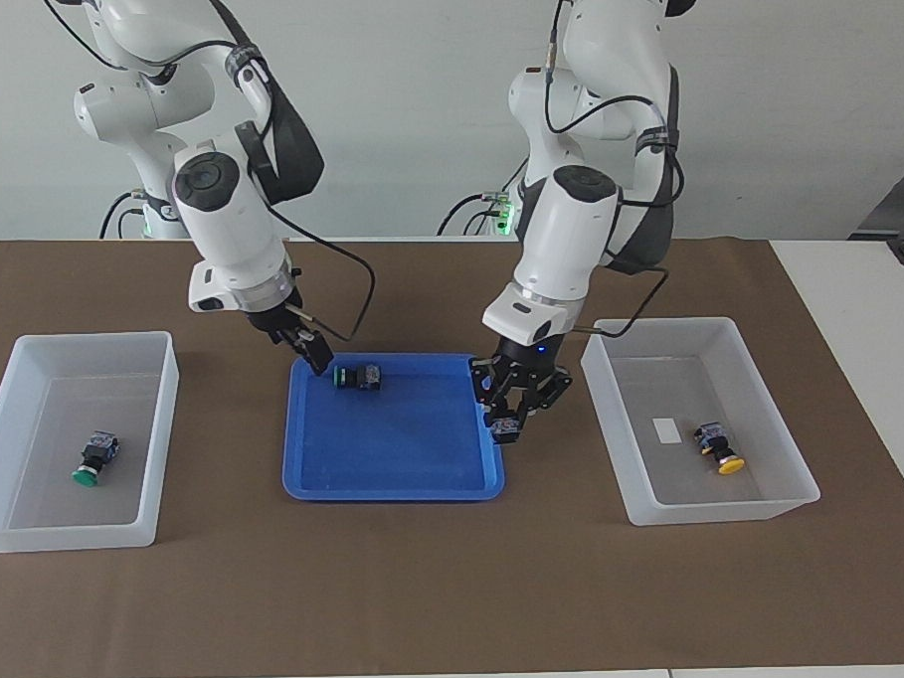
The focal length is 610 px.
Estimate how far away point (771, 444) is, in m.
0.93
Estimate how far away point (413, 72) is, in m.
1.62
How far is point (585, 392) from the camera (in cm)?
103.6
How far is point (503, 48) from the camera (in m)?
1.58
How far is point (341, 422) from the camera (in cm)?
99.3
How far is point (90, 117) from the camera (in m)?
1.08
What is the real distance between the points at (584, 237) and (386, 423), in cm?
46.3
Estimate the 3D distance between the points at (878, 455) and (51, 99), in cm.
197.6
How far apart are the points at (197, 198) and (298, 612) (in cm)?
55.3
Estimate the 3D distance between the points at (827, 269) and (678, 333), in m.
0.45
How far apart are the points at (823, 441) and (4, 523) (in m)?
1.28
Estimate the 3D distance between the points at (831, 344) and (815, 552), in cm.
42.9
